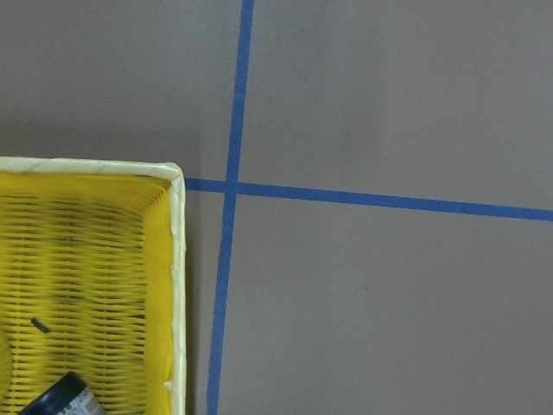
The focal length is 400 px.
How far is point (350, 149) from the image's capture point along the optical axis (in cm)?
35.3

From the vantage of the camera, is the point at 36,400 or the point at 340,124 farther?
the point at 340,124

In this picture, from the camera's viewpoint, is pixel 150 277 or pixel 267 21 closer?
pixel 150 277

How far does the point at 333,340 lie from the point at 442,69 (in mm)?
263

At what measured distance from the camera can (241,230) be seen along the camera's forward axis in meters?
0.342

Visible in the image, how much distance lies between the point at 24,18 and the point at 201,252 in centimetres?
24.1

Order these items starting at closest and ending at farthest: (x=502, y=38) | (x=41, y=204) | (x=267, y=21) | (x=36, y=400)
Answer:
(x=36, y=400) < (x=41, y=204) < (x=267, y=21) < (x=502, y=38)

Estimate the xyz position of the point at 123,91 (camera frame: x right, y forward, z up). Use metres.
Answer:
(-0.128, 0.333, 0.096)

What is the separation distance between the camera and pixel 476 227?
0.364m

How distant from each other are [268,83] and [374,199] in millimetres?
138

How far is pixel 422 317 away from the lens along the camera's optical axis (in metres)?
0.358

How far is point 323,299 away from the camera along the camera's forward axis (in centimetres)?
34.8

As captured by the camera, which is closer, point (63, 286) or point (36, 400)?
point (36, 400)

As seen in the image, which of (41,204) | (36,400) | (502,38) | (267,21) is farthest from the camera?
(502,38)

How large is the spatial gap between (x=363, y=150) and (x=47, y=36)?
0.282 m

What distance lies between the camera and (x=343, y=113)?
0.353 m

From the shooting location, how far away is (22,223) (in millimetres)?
316

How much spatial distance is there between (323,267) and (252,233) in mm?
69

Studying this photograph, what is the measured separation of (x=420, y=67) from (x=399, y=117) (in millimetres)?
50

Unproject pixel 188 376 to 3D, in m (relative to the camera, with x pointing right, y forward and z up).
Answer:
(-0.074, 0.334, -0.143)

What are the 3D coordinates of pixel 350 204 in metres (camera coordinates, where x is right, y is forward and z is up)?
(0.065, 0.353, 0.001)

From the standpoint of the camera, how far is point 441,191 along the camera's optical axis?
1.186 feet

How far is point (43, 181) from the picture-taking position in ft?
0.896
